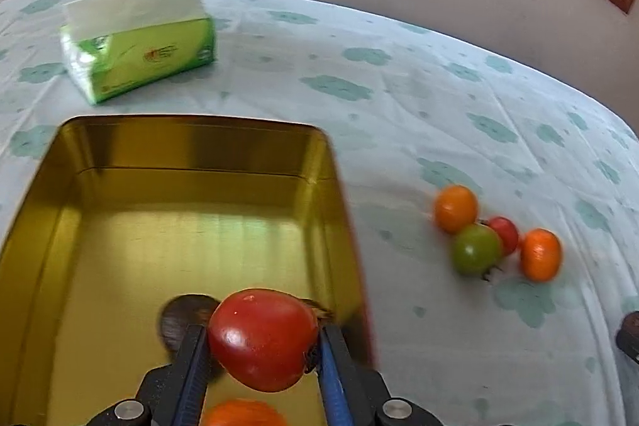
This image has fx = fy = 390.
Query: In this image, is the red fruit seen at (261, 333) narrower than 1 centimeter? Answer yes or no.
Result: no
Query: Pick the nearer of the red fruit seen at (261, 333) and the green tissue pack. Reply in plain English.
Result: That's the red fruit.
